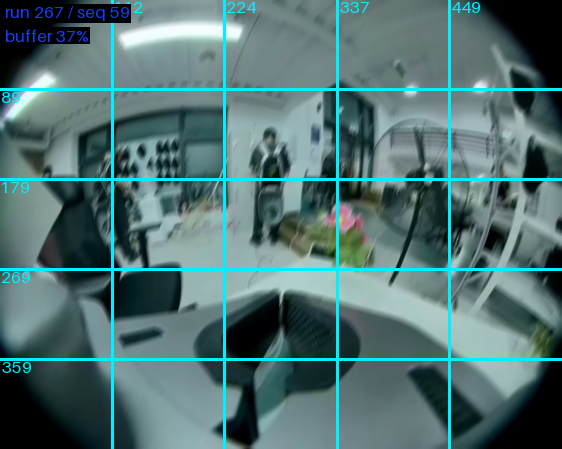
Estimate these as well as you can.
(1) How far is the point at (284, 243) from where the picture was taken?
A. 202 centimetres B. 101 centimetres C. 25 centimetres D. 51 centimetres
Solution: A.
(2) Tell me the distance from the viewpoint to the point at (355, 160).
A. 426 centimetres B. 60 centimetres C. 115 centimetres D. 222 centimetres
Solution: A.
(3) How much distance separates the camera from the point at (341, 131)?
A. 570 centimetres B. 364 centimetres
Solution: B.
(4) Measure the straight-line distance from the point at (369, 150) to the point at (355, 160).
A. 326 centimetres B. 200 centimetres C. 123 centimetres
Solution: C.
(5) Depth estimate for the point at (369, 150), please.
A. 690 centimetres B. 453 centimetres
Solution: B.
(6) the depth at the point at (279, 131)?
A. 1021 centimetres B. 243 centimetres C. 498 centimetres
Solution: B.
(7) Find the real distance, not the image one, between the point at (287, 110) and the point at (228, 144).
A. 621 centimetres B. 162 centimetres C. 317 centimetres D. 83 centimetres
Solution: B.
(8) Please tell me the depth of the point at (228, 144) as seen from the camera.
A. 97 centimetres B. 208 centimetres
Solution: B.
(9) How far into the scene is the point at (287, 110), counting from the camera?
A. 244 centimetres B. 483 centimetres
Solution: A.
